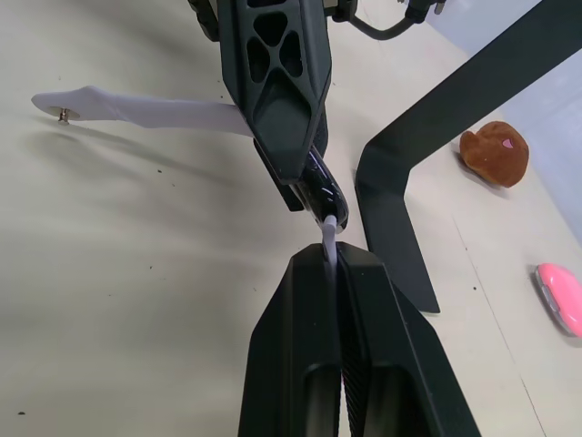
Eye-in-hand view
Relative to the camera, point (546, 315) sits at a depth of 0.35 meters.
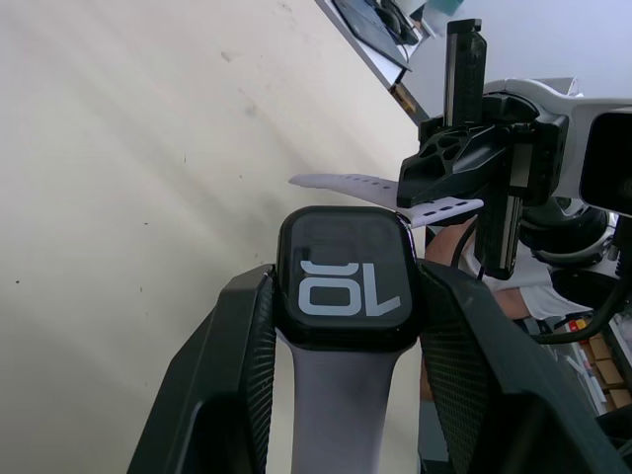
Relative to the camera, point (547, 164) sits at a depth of 0.16 meters.
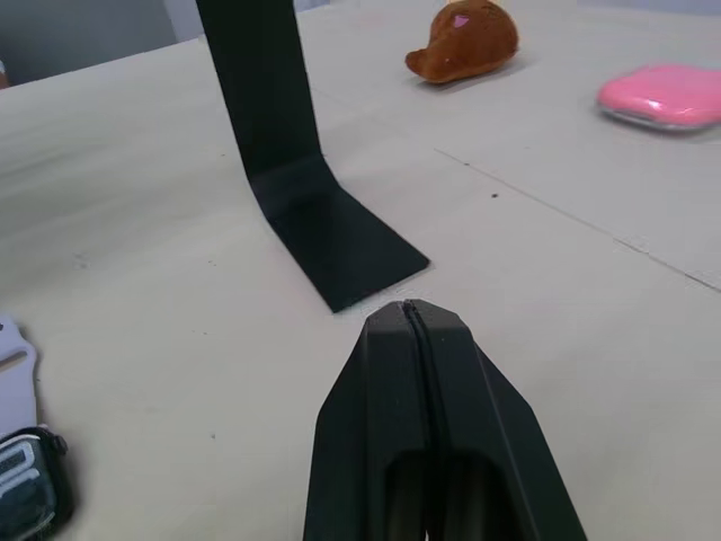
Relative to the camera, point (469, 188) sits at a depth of 0.27 meters.
